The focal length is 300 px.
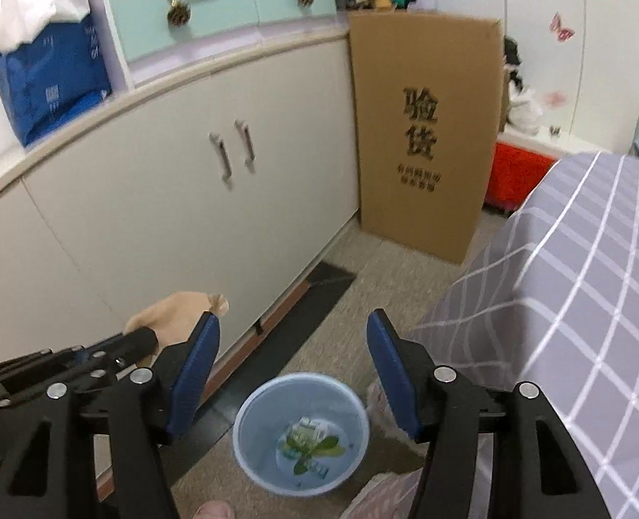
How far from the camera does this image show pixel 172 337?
0.554 feet

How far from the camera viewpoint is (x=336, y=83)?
78.4 centimetres

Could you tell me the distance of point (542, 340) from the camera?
10.9 cm

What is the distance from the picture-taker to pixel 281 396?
1.942 feet

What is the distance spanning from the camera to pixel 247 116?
0.580 m

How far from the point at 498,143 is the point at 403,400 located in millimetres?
1252

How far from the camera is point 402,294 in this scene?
3.294 feet

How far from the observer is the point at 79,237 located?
0.374 meters

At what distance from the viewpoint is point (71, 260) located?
373 mm

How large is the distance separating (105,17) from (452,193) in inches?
40.86

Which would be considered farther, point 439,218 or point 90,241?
point 439,218

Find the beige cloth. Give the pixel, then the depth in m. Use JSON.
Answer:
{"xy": [178, 312], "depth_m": 0.174}

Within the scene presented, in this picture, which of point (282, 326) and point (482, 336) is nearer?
point (482, 336)

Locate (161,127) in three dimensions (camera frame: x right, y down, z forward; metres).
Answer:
(-0.264, -0.222, 0.431)

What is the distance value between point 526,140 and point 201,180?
46.18 inches

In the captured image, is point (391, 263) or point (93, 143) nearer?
point (93, 143)

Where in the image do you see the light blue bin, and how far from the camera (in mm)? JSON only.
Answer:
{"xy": [242, 428], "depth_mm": 507}

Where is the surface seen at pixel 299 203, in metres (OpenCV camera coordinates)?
(-0.056, -0.159, 0.862)

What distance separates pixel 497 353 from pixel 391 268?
947 millimetres

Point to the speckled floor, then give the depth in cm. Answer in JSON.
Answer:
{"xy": [371, 270], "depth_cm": 109.4}
